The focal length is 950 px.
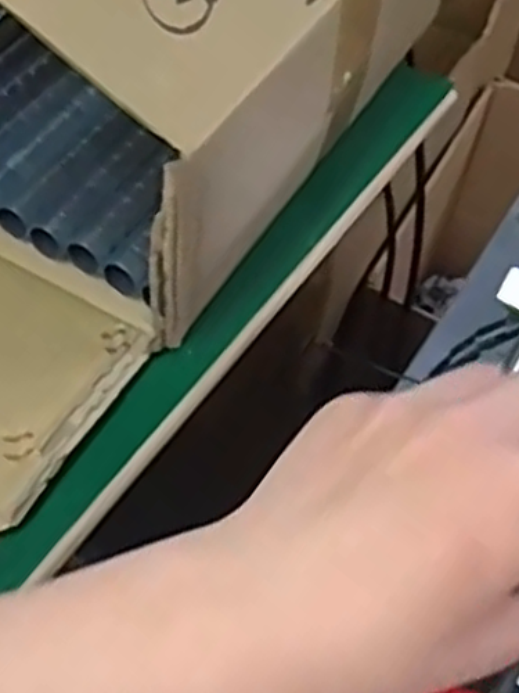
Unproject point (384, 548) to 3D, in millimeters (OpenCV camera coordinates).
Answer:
(32, 52, 262)

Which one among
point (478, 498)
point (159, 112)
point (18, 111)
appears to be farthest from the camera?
point (18, 111)

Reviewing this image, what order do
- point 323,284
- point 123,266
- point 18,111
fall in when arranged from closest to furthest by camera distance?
point 123,266 → point 18,111 → point 323,284

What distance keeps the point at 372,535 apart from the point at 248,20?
0.252 meters

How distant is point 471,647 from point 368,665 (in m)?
0.029

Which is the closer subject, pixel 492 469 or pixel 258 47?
pixel 492 469

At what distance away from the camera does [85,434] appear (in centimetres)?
42.7

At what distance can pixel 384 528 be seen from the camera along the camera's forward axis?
264 millimetres

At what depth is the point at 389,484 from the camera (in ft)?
0.884

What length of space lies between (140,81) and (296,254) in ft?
0.551

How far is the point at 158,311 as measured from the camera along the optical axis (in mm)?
436

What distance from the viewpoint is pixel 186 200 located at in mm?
398

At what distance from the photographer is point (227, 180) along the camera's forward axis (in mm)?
422

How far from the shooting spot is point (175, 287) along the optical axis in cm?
43.2

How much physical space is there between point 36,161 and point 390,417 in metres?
0.291

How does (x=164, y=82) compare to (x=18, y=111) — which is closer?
(x=164, y=82)

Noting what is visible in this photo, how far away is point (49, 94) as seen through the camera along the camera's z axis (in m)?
0.534

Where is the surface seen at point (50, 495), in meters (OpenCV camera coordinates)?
(-0.090, 0.064, 0.412)

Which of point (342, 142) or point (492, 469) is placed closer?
point (492, 469)

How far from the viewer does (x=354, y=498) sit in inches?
10.62

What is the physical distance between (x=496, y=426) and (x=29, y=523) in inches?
8.48

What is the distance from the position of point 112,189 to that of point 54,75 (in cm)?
10.5

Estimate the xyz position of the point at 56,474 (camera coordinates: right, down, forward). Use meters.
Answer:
(-0.089, 0.055, 0.414)
